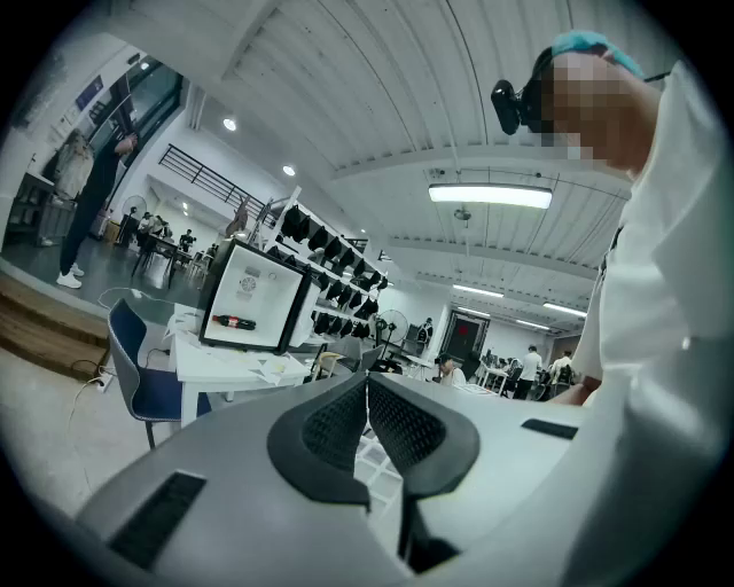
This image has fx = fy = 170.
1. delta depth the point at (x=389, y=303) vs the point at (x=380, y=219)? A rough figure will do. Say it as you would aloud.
One hundred ninety-one centimetres.
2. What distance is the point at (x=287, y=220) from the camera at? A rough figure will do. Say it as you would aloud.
One hundred thirty centimetres.
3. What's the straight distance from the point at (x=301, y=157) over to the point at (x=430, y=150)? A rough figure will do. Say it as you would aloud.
One hundred fifty-six centimetres.
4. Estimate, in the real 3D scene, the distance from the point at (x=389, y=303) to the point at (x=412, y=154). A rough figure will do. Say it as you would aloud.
Three hundred ninety-two centimetres.
